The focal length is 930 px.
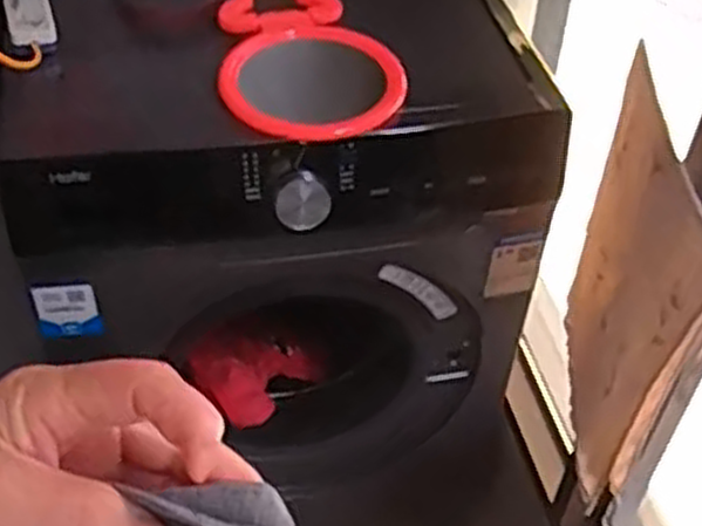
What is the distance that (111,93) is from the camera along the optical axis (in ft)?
3.430

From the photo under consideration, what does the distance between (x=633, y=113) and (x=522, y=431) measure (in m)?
0.551

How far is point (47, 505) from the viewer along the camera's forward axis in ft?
0.862

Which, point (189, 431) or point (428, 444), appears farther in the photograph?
point (428, 444)

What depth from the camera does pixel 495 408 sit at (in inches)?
51.30

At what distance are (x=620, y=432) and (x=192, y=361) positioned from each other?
0.580 m

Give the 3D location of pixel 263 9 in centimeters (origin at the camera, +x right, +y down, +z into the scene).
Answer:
(-10.4, -30.0, 109.8)

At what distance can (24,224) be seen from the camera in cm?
87.6

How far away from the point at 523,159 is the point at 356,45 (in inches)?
8.66

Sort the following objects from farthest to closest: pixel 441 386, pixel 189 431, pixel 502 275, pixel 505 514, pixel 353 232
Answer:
1. pixel 505 514
2. pixel 441 386
3. pixel 502 275
4. pixel 353 232
5. pixel 189 431

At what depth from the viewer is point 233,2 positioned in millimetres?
1074

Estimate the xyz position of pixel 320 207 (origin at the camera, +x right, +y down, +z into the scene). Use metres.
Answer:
(-0.032, -0.057, 0.959)

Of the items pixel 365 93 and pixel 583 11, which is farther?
pixel 583 11

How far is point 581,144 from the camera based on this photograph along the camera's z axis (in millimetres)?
1569

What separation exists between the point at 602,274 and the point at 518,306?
186 millimetres

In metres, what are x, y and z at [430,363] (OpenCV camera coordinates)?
(0.106, 0.135, 1.246)

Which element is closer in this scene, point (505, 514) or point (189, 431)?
point (189, 431)

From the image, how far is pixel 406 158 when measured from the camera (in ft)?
3.124

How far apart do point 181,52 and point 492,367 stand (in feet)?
1.894

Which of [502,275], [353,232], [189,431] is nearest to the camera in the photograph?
[189,431]

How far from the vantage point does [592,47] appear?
1.484 meters

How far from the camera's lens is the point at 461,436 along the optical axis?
52.53 inches

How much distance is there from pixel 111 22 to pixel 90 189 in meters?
0.302
